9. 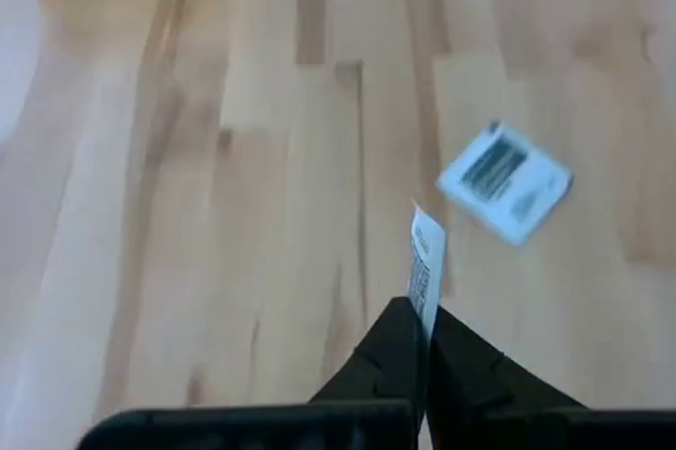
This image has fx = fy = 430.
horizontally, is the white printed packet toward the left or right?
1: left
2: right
2
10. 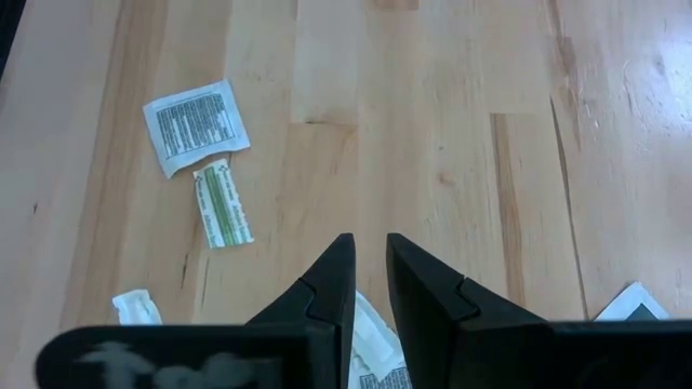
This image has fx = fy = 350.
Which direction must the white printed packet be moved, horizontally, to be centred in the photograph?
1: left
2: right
2
